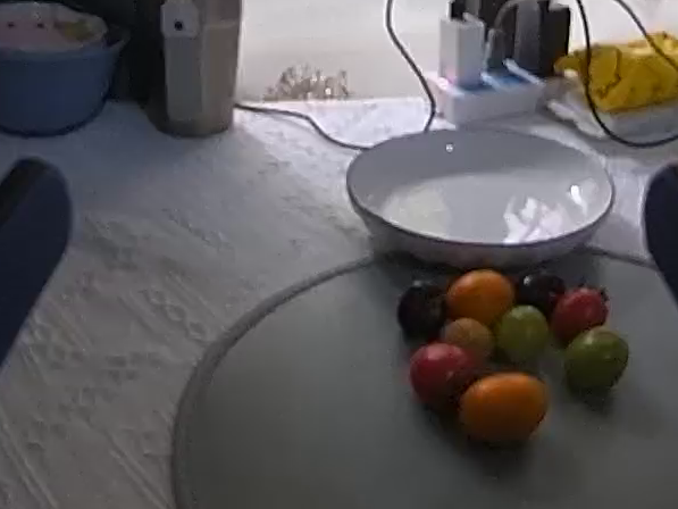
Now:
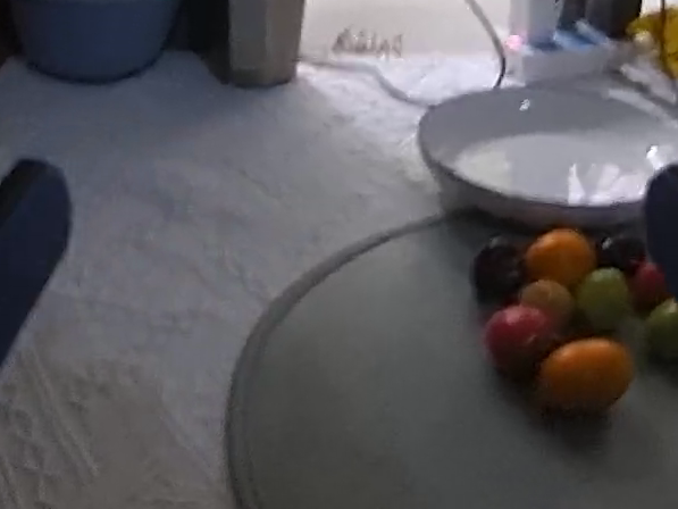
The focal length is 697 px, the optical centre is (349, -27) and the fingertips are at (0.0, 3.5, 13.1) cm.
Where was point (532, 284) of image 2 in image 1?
[453, 323]
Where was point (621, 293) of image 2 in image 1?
[540, 328]
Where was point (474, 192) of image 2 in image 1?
[401, 235]
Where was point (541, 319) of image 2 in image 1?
[461, 356]
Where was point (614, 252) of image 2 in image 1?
[534, 289]
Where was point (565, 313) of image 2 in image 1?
[485, 349]
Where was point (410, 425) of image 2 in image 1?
[343, 457]
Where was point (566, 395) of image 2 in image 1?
[485, 426]
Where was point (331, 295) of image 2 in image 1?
[266, 338]
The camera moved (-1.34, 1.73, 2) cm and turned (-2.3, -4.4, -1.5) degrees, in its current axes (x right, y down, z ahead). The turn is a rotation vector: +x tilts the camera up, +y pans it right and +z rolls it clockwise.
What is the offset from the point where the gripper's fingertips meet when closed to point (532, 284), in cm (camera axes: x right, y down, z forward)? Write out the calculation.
Same point in image 1: (453, 323)
Lens distortion: too large to triangulate
Depth by eye ≈ 28.8 cm
Right of the camera ≈ 8.3 cm
Down from the camera ≈ 14.2 cm
Offset = (right, down, depth) - fingertips = (8.3, 14.2, 28.8) - (0.0, 3.5, 13.1) = (8.3, 10.7, 15.7) cm
Between the fingers? no
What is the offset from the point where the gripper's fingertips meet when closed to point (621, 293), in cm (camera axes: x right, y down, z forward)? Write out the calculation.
Same point in image 1: (540, 328)
Lens distortion: too large to triangulate
Depth by eye ≈ 27.3 cm
Right of the camera ≈ 12.3 cm
Down from the camera ≈ 14.4 cm
Offset = (right, down, depth) - fingertips = (12.3, 14.4, 27.3) - (0.0, 3.5, 13.1) = (12.3, 10.9, 14.2) cm
Between the fingers? no
